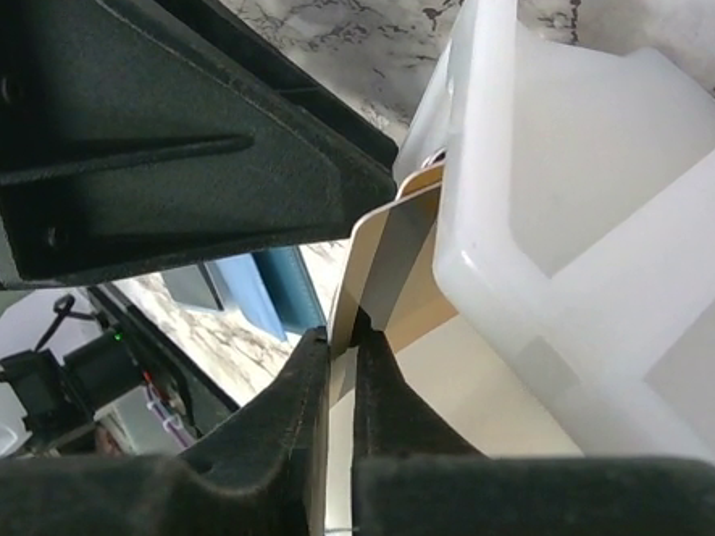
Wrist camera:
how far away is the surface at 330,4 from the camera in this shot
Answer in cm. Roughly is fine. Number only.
19
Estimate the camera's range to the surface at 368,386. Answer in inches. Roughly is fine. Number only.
4
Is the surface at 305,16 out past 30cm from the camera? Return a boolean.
false
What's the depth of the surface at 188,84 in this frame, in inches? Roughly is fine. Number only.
5
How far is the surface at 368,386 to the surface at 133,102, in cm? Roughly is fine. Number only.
7
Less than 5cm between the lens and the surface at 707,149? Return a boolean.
false
